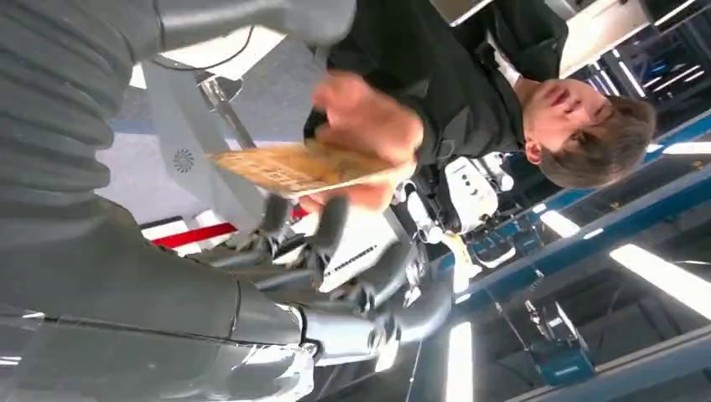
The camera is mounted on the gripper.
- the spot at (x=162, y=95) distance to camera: 1385 millimeters
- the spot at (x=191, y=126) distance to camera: 1360 millimeters
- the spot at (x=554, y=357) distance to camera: 1819 millimeters
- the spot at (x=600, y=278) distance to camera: 3096 millimeters
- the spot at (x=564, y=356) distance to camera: 1799 millimeters
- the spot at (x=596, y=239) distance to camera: 3374 millimeters
